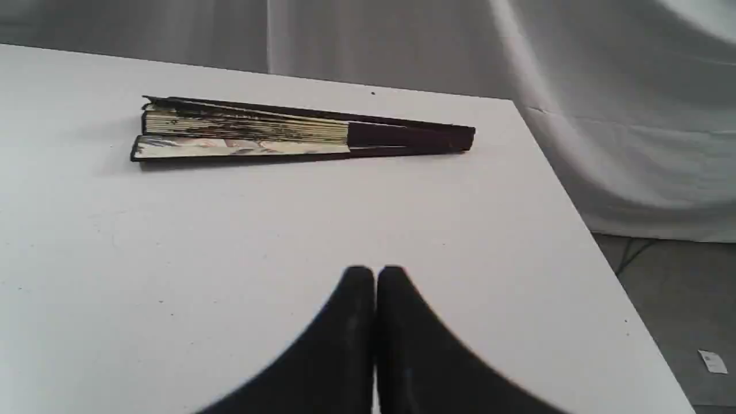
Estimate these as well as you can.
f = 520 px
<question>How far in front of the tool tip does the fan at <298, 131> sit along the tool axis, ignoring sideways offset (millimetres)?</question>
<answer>407 millimetres from the fingertips.</answer>
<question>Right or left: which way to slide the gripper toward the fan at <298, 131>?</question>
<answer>Confirmed: left.</answer>
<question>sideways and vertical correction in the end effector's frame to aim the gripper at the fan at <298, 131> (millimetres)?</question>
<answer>The gripper should go 71 millimetres left and 67 millimetres down.</answer>
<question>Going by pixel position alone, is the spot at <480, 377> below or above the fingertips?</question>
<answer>In the frame, the spot at <480, 377> is below the fingertips.</answer>
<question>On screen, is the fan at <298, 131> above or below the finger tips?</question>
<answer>In the camera image, the fan at <298, 131> is above the finger tips.</answer>
